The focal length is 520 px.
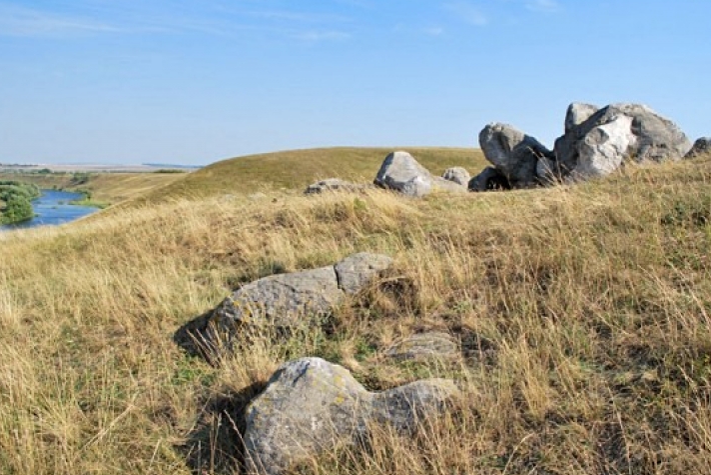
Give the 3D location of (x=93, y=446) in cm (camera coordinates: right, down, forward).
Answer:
(-206, 164, 417)

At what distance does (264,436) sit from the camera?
3857mm

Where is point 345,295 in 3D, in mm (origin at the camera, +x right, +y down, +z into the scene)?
(-126, 705, 6346)

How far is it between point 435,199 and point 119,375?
822cm

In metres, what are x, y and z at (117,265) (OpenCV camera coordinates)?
(-4.72, 0.55, 10.43)

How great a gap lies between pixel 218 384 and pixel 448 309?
2.53 meters

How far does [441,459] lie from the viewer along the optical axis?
3.28m

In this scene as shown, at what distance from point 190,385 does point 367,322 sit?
6.53 feet

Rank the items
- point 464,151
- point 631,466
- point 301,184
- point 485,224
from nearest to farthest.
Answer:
1. point 631,466
2. point 485,224
3. point 301,184
4. point 464,151

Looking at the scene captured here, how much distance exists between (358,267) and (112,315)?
349cm

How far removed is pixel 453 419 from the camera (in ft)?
12.2

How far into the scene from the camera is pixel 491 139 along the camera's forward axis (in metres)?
18.3

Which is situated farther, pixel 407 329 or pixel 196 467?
pixel 407 329

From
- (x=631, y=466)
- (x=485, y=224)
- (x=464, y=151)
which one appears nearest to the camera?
(x=631, y=466)

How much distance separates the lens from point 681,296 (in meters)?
4.46

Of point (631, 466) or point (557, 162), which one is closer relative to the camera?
point (631, 466)

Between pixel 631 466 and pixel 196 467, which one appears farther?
pixel 196 467

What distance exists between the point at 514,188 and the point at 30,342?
14.8 metres

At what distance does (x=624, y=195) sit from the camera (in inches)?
331

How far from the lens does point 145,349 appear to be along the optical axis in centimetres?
615

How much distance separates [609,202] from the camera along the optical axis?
7.64m

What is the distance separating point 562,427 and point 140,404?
3684 millimetres

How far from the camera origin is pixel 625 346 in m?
4.25
